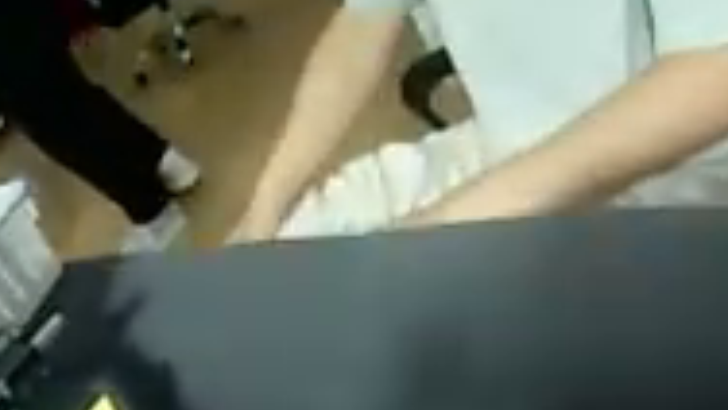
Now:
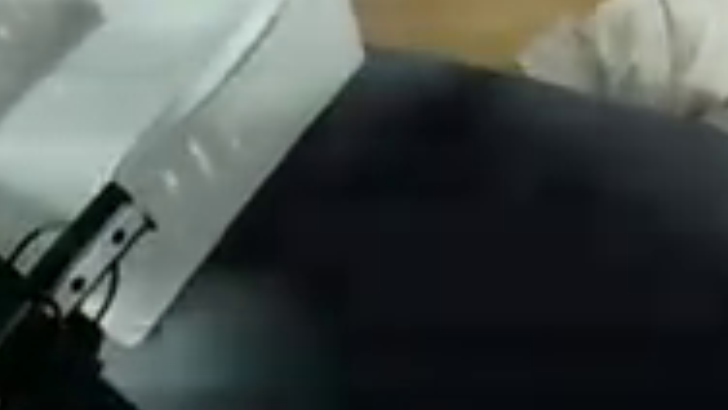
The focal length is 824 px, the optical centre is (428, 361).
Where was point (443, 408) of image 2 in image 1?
out of view
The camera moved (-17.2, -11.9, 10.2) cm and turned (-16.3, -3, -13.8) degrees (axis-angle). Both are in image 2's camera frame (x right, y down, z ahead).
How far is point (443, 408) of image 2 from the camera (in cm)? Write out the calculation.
In image 1: out of view, so can't triangulate
Estimated depth ≈ 32.5 cm
